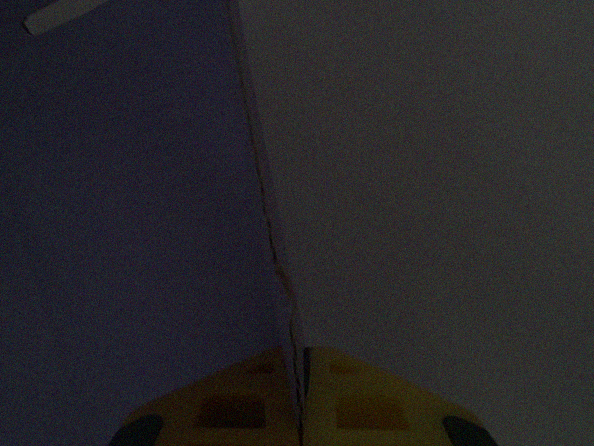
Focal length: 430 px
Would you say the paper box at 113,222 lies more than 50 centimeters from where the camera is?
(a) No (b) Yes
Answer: a
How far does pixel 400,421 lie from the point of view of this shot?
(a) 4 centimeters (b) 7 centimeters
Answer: b
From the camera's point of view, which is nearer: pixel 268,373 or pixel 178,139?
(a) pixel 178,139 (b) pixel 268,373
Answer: b
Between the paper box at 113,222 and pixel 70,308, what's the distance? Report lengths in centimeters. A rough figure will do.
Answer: 5 centimeters
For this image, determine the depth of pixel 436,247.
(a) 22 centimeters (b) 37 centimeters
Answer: a
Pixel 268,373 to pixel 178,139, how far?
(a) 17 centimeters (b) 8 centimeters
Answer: a
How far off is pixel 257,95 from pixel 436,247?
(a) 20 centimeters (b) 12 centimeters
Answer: b
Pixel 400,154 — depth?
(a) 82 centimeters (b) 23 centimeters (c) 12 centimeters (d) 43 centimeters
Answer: b
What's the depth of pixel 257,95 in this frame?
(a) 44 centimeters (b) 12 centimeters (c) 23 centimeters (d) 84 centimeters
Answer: c
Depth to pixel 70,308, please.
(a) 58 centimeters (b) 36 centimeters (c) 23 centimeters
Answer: c
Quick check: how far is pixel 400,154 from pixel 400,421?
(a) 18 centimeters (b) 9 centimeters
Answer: a
